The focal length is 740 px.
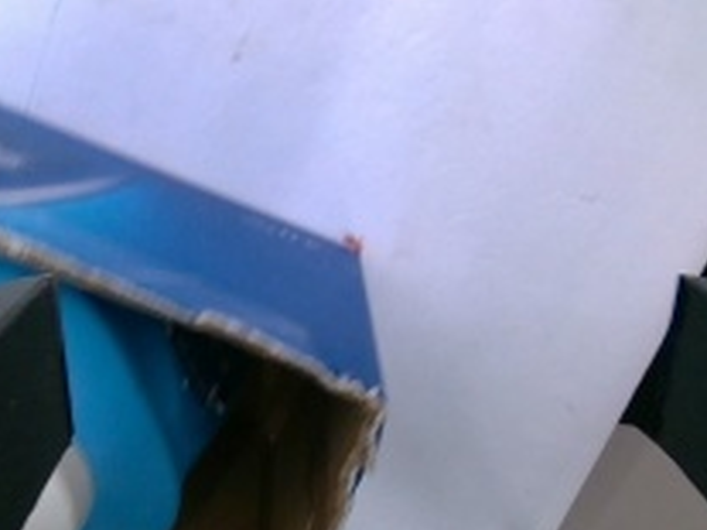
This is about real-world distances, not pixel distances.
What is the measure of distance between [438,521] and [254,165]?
7.42 inches

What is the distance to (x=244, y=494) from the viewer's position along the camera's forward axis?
0.887 ft

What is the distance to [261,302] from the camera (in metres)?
0.190

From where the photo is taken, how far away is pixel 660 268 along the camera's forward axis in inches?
13.15

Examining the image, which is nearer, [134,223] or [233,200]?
[134,223]

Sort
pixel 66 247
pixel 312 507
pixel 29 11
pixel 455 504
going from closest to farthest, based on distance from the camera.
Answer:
pixel 66 247, pixel 312 507, pixel 29 11, pixel 455 504

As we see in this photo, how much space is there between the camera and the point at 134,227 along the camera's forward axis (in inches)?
8.15

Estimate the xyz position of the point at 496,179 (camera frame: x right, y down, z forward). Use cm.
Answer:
(6.0, -3.6, 32.2)

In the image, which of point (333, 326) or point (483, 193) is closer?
point (333, 326)

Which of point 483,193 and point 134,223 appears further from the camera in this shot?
point 483,193

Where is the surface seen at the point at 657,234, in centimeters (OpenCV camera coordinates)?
(13.0, -1.3, 33.1)

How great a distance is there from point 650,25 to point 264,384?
0.703ft

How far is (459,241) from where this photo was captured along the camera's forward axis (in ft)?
1.070

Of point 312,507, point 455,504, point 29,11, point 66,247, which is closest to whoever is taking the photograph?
point 66,247

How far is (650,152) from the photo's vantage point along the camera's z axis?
0.323 meters

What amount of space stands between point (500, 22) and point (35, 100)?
195mm

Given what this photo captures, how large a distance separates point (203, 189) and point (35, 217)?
14.1 cm

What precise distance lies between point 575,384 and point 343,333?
0.595 feet

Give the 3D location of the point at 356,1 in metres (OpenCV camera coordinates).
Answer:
(0.001, -0.106, 0.304)

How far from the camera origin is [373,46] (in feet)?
1.010

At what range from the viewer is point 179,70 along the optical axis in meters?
0.305

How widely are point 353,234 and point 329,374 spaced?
16.3 centimetres

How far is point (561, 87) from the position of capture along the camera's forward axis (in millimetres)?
316
